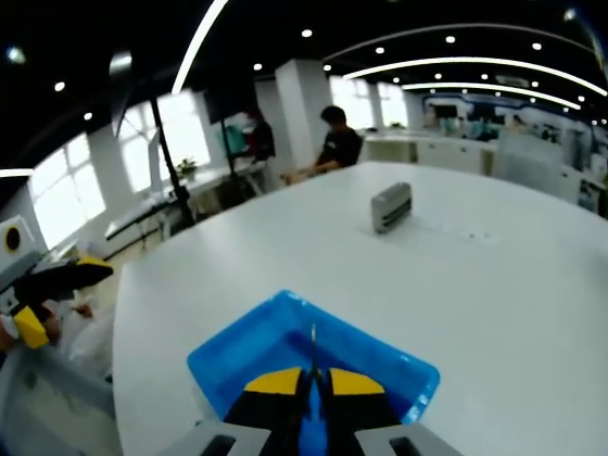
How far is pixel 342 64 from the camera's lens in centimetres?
403.7

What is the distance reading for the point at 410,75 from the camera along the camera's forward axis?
4.570 metres

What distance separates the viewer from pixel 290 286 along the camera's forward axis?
316 millimetres

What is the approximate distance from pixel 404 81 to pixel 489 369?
23.651 ft

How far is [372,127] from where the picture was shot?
534.4 cm

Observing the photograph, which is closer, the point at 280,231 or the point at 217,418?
the point at 217,418

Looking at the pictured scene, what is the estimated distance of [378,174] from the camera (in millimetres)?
838

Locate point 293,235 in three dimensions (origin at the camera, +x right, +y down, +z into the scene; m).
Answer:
(-0.021, 0.014, 0.470)

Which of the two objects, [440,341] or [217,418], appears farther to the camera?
[440,341]

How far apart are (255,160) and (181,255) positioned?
6.257 feet

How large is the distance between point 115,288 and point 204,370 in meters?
3.040

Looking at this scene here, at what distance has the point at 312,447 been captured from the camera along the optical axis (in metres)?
0.112

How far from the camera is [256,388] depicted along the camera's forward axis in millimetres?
74

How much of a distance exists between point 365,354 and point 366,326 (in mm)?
74

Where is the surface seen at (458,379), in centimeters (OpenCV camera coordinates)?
(13.7, 12.9, 13.5)

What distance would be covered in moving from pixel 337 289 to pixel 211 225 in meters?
0.493

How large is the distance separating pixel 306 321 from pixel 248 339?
0.060 m

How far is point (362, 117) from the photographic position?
5186 mm

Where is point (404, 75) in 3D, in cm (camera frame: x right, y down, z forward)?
(252.0, -410.0, 463.8)

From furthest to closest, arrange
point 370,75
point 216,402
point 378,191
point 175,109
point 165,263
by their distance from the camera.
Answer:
point 370,75, point 175,109, point 378,191, point 165,263, point 216,402

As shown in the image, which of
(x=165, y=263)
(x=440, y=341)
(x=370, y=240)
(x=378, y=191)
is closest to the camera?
(x=440, y=341)

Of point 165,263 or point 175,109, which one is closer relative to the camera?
point 165,263

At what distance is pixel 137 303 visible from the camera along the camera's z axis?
34.2 centimetres
